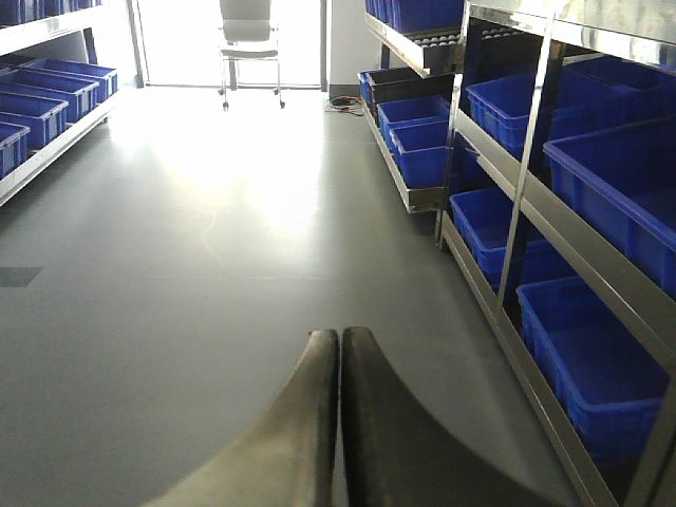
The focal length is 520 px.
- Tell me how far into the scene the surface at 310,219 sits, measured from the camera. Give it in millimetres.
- 2425 mm.
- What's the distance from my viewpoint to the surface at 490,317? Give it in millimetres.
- 1540 mm.
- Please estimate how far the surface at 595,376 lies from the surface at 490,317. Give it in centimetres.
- 39.0 cm.
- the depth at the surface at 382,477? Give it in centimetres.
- 6.3 cm.
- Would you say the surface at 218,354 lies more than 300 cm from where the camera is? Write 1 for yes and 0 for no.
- 0
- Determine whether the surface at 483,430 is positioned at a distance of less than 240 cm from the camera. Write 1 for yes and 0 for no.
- 1
